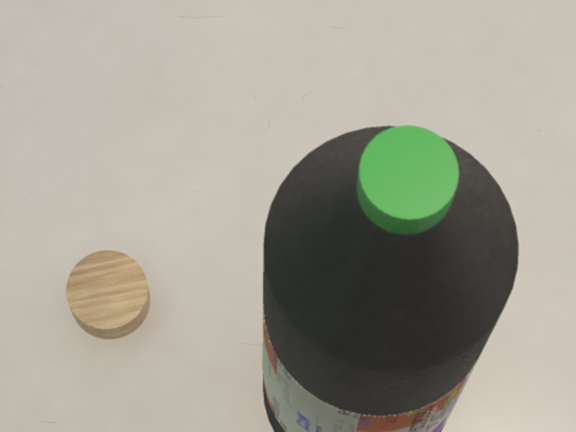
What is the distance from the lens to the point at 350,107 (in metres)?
0.883

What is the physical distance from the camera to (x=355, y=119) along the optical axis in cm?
88.2

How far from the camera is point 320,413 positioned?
2.306 feet

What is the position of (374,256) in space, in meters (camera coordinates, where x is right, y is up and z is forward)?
(0.027, -0.013, 0.570)

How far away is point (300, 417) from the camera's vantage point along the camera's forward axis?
0.736 meters

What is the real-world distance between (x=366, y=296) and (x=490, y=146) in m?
0.310

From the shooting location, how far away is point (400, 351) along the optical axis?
1.967ft

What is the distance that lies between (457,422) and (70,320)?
0.187 meters

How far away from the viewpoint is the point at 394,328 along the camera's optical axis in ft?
1.940

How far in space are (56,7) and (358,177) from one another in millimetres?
385

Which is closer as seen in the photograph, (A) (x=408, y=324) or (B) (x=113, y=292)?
(A) (x=408, y=324)

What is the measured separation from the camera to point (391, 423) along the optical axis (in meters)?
0.696

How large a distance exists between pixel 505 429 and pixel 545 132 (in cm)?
14.9

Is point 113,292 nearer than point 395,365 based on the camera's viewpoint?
No

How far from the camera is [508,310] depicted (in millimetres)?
854

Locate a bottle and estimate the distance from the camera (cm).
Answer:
(381, 282), 57.7 cm

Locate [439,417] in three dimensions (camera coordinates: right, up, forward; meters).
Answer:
(0.062, -0.082, 0.733)

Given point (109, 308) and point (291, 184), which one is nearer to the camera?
point (291, 184)
